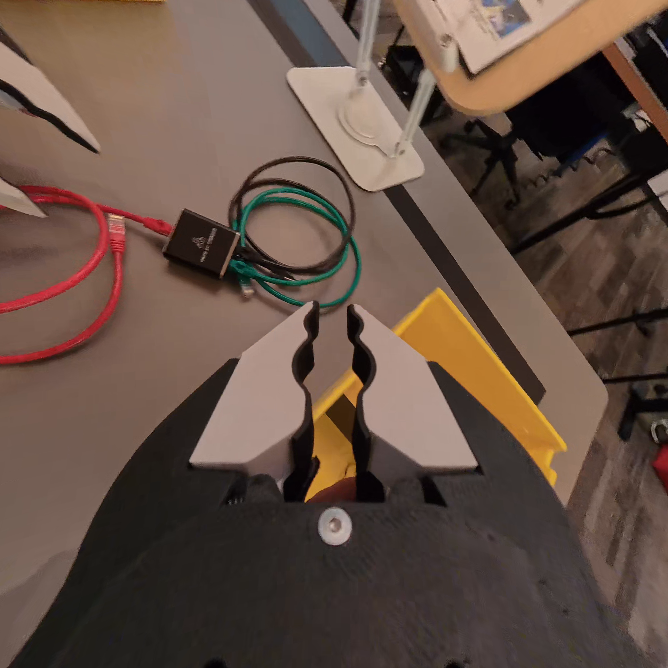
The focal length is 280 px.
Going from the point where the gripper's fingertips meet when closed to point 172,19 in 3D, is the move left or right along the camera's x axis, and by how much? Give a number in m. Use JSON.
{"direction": "left", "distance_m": 0.216}

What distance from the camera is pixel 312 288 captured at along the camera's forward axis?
13.57 inches

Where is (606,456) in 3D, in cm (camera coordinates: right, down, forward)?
(157.8, 70.7, 162.0)

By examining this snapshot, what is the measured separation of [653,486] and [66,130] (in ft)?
9.399

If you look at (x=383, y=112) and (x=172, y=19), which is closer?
(x=172, y=19)

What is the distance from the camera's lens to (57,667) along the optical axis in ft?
0.117

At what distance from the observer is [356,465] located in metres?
0.285

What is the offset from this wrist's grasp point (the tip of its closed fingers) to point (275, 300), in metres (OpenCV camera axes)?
(-0.067, -0.023, 0.169)

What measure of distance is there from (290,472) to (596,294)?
282.6 cm

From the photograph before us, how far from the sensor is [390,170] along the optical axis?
45.5 centimetres

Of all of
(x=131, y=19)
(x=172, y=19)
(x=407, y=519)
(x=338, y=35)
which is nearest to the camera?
(x=407, y=519)

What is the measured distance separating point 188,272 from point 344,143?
1.037 ft

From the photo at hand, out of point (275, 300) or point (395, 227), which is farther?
point (395, 227)

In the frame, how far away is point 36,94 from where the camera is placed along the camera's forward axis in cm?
20.2

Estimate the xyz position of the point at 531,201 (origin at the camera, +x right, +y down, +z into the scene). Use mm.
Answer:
(1459, -983, 2075)

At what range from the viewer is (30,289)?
238 millimetres

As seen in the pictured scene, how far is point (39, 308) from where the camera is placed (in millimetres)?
237

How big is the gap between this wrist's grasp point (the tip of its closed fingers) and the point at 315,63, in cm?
52.9

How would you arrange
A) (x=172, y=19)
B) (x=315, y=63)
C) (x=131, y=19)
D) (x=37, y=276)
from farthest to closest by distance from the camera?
1. (x=315, y=63)
2. (x=172, y=19)
3. (x=131, y=19)
4. (x=37, y=276)

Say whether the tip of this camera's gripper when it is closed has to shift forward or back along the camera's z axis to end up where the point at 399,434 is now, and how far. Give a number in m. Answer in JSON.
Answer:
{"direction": "back", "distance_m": 0.082}

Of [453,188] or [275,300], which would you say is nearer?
[275,300]

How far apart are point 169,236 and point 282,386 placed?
26.7cm

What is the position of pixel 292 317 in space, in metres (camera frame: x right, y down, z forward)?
(-0.017, -0.007, 0.118)

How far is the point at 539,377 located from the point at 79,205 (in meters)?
0.645

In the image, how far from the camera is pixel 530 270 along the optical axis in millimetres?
1832

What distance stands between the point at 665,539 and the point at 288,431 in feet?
8.992

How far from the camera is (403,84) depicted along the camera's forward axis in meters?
1.724
